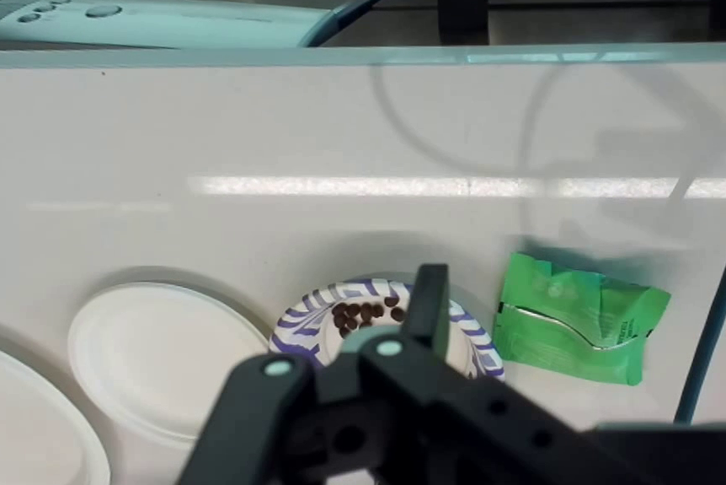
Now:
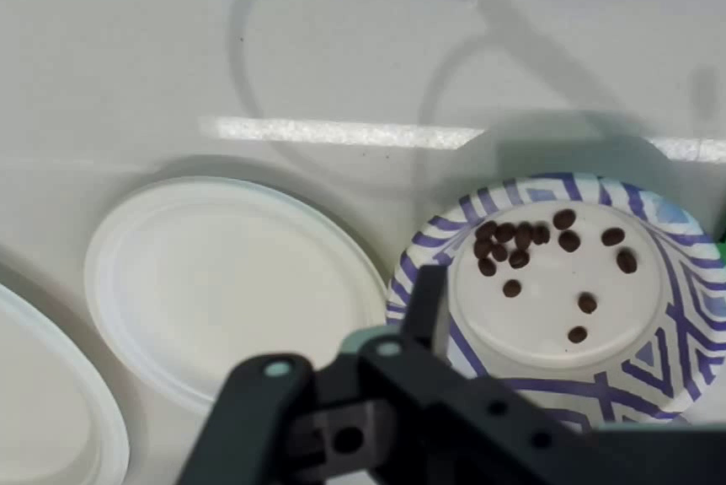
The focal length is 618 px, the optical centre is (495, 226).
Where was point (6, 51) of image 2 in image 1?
[9, 207]
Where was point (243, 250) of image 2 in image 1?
[177, 327]
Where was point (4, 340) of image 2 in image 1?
[16, 394]
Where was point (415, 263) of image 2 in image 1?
[281, 338]
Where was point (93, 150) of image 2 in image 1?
[70, 265]
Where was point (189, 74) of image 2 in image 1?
[129, 217]
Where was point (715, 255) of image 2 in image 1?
[476, 326]
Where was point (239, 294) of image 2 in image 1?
[177, 357]
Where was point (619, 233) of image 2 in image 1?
hidden
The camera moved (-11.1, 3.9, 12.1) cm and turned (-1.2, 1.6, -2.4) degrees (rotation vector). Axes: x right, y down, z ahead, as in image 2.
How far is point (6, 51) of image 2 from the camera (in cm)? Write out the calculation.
Same point in image 1: (9, 207)
Lens distortion: small
With the camera's turn undone = (9, 207) rotated by (1.2, -1.6, 2.4) degrees = (-19, 172)
Disparity in y = 172 - 51 = 121 px
Pixels from centre = 172 - 226 = -54 px
Depth = (focal length * move down - pixels from centre * move ahead) / disparity = (618 * 3.9 - (-54) * 12.1) / 121 = (2410.2 - (-653.4)) / 121 = 3063.6 / 121 = 25.3 cm
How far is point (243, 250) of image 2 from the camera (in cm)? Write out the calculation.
Same point in image 1: (177, 327)
Lens distortion: small
With the camera's turn undone = (177, 327) rotated by (1.2, -1.6, 2.4) degrees = (152, 301)
Disparity in x = 152 - 243 = -91 px
Pixels from centre = 152 - 495 = -343 px
Depth = (focal length * move right - pixels from centre * move ahead) / disparity = (618 * (-11.1) - (-343) * 12.1) / (-91) = (-6859.8 - (-4150.3)) / (-91) = -2709.5 / (-91) = 29.8 cm
